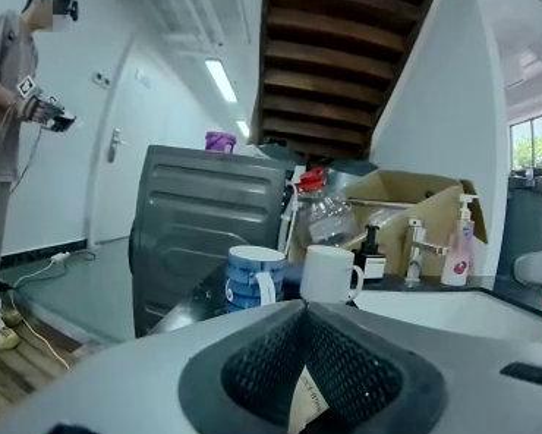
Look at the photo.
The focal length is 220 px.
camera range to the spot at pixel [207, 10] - 152 cm
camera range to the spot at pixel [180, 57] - 239 cm
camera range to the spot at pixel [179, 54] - 231 cm
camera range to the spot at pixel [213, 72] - 261 cm
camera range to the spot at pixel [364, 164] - 157 cm
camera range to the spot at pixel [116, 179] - 208 cm
